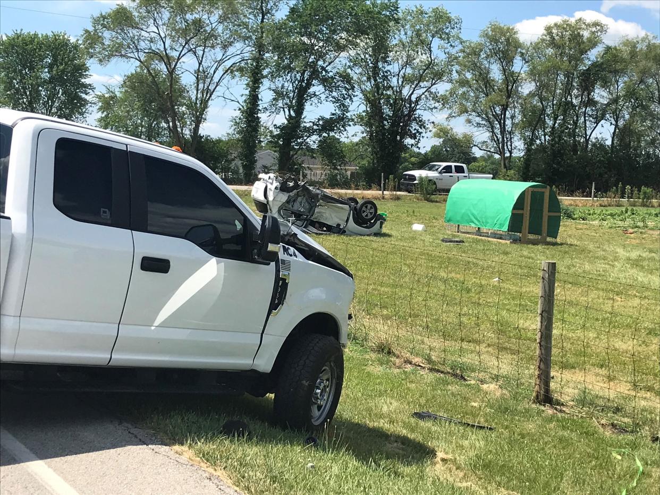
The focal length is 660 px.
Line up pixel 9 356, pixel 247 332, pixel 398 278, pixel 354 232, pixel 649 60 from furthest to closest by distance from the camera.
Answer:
pixel 649 60 > pixel 354 232 > pixel 398 278 > pixel 247 332 > pixel 9 356

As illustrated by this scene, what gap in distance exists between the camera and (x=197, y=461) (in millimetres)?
3725

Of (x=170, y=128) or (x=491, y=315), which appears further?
(x=170, y=128)

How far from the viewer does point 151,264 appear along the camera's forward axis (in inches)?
150

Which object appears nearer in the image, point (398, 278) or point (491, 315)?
point (491, 315)

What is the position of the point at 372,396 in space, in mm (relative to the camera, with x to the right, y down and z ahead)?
(431, 1520, 6723)

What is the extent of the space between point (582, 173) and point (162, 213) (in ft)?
202

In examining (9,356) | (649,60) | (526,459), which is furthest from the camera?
(649,60)

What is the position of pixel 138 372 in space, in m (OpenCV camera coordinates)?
(-1.16, 0.76, 3.99)

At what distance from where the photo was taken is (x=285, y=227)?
5027 mm

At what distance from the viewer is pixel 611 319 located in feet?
37.2

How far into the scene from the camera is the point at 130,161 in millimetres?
3967

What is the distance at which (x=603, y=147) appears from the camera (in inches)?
2441

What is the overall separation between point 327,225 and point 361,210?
3.74 feet

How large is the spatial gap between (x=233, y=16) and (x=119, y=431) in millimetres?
52238

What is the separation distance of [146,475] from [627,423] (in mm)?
5232

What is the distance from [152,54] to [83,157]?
2041 inches

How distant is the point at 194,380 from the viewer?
439 centimetres

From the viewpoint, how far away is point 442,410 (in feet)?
21.8

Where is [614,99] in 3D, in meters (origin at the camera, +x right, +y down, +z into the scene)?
(26.98, -14.03, 62.50)

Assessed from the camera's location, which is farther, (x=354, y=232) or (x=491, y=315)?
(x=354, y=232)

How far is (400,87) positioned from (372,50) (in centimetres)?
479

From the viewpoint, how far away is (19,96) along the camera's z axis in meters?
64.8
